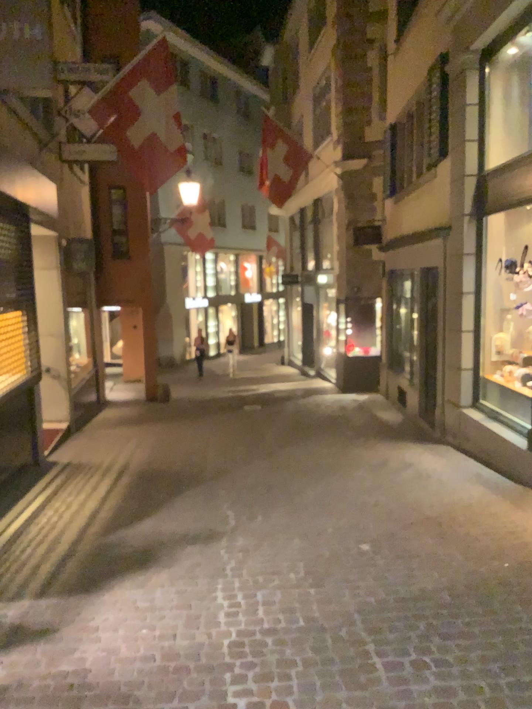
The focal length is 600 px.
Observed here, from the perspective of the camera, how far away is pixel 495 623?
3131 millimetres

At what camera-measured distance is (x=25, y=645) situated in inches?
118

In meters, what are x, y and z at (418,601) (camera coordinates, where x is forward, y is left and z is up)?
(3.39, -0.87, -1.45)

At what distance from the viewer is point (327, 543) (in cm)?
431

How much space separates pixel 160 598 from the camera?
11.5 feet

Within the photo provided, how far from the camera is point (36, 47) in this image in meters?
4.08

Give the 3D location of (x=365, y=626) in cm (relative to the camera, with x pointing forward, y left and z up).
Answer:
(314, -53, -147)

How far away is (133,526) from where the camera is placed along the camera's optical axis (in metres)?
4.71

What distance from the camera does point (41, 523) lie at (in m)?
4.79

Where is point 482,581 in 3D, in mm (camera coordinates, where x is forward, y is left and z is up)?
(3615, -1318, -1425)

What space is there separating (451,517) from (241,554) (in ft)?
5.71

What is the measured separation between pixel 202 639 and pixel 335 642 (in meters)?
0.67

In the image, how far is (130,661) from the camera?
284 cm

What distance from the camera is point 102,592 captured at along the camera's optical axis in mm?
3580
